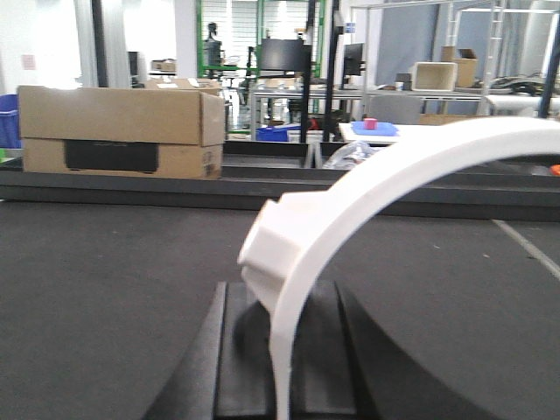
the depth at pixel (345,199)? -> About 8.3 centimeters
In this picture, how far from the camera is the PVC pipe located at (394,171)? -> About 8.1 centimeters
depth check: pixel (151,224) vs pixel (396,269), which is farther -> Pixel (151,224)
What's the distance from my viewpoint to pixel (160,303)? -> About 69.1 centimeters
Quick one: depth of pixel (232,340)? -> About 8.7 centimeters
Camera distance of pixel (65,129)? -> About 106.7 centimeters
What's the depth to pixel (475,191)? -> About 100.7 centimeters
